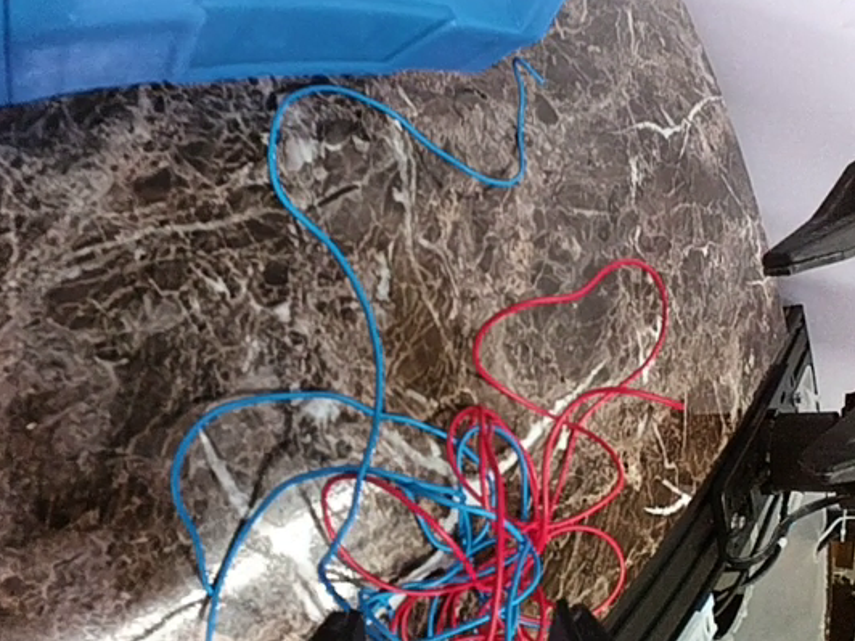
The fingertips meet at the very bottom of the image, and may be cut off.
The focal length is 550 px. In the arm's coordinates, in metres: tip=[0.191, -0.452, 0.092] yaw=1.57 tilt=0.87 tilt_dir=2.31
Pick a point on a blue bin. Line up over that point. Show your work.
Blue bin: pixel (90, 21)
Spot straight below the gripper: (459, 633)
Gap right in the image ≈ -0.071 m
Gap up in the image ≈ 0.114 m
Image right, in the arm's axes = (cos(yaw), sin(yaw)) = (cos(1.57), sin(1.57)) = (0.001, 1.000)
Image up, in the arm's axes = (-sin(yaw), cos(yaw)) = (-1.000, 0.001)
Move = gap right * image right + gap up * image up = -0.071 * (0.001, 1.000) + 0.114 * (-1.000, 0.001) = (-0.114, -0.071) m
New position = tip + move = (0.191, -0.452) + (-0.114, -0.071) = (0.077, -0.523) m
Distance to move = sqrt((-0.114)^2 + (-0.071)^2) = 0.134 m
Lined up already (within 0.02 m)? 0.134 >= 0.02, so no
